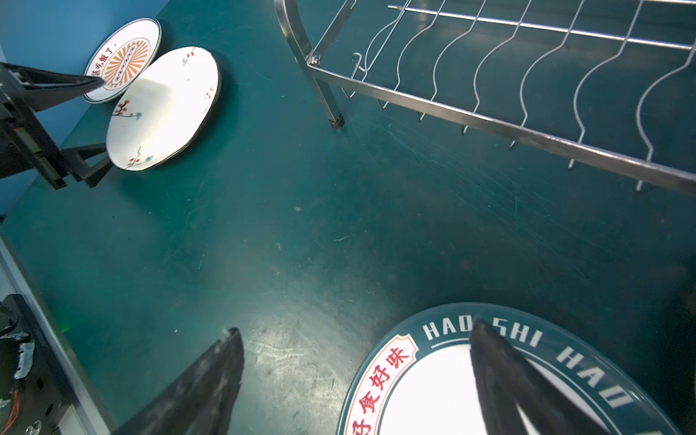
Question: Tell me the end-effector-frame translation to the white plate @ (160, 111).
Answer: 29.1 cm to the left, 3.9 cm up and 32.7 cm forward

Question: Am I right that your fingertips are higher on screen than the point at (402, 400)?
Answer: yes

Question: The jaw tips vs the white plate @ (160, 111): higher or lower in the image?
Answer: lower

